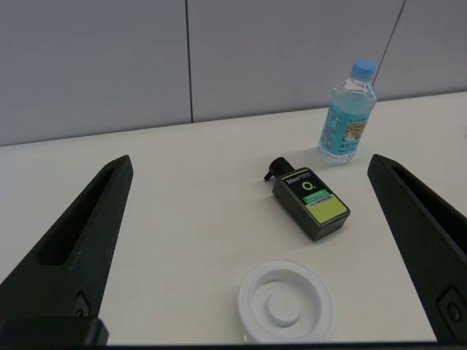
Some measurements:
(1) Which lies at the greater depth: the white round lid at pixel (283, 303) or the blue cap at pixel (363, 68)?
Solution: The blue cap, by depth.
